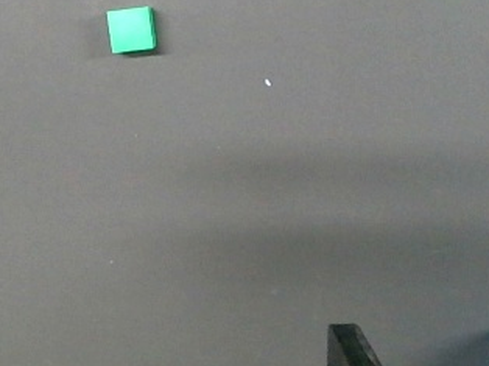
the green cube at pixel (130, 25) real width = 3.8 centimetres.
